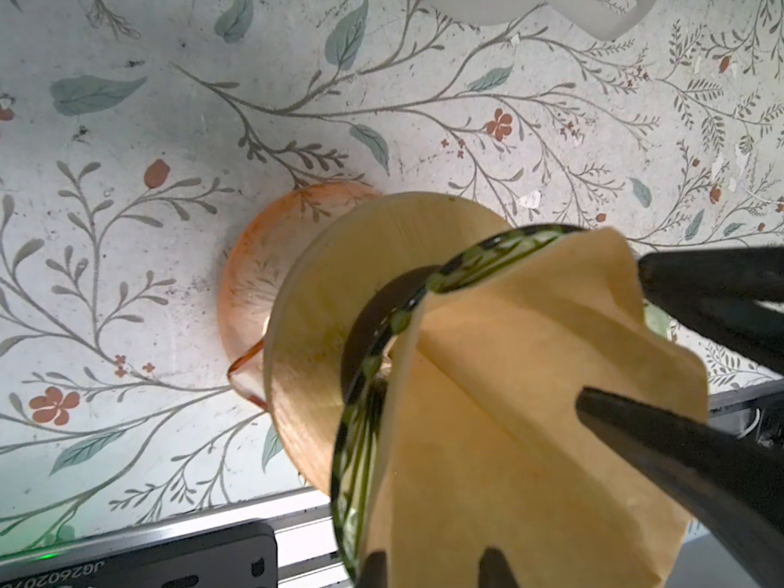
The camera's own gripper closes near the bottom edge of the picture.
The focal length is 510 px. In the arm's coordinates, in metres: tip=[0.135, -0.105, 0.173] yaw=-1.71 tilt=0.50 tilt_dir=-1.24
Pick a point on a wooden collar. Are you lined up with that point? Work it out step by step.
Wooden collar: pixel (310, 339)
Going straight down, the gripper lands at: (268, 325)
Error right in the picture: about -0.005 m (measured in the arm's xy plane; from this camera angle, the point appears right of the landing spot)
Error up in the picture: about 0.027 m (measured in the arm's xy plane; from this camera angle, the point appears below the landing spot)
Picture right, in the arm's axes = (cos(yaw), sin(yaw)) = (cos(-1.71), sin(-1.71)) = (-0.139, -0.990)
Picture up, in the arm's axes = (-sin(yaw), cos(yaw)) = (0.990, -0.139)
Move = error right * picture right + error up * picture up = -0.005 * (-0.139, -0.990) + 0.027 * (0.990, -0.139) = (0.027, 0.001) m
New position = tip + move = (0.135, -0.105) + (0.027, 0.001) = (0.162, -0.104) m
Distance to move = sqrt(0.027^2 + 0.001^2) = 0.027 m
Lined up (within 0.02 m)? 0.027 >= 0.02, so no
